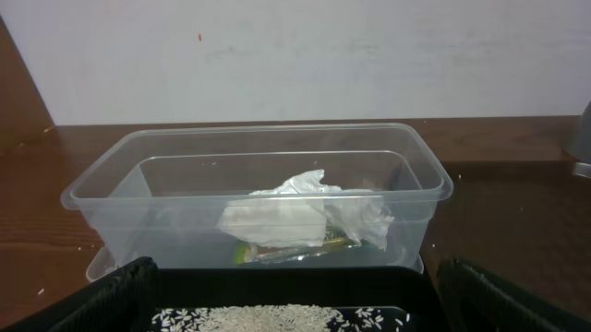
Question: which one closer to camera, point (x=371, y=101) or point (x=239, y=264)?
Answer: Looks like point (x=239, y=264).

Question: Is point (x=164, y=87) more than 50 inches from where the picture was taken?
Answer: no

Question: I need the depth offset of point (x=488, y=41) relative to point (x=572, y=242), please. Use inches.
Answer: 9.0 inches behind.

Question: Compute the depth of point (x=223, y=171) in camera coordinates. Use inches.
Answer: I'd say 14.4 inches.

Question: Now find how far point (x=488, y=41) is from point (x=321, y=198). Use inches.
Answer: Somewhere around 20.4 inches.

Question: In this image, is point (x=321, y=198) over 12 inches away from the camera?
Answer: no

